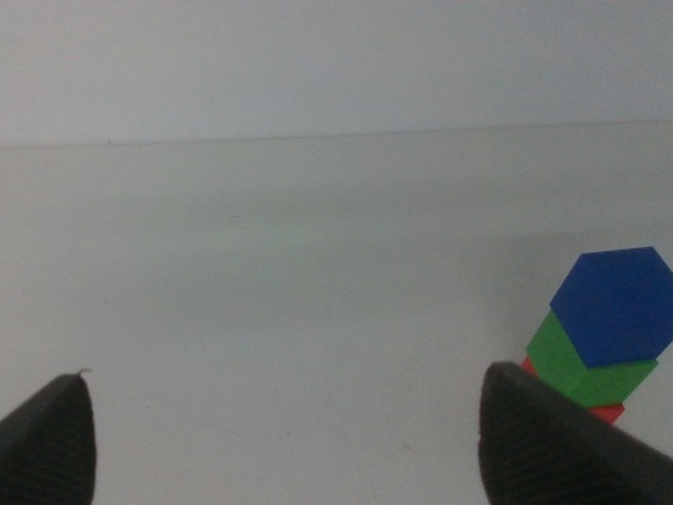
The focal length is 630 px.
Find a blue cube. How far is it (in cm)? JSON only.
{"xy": [627, 303], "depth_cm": 35.9}
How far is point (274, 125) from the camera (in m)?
0.669
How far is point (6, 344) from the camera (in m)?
0.495
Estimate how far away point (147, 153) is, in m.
0.658
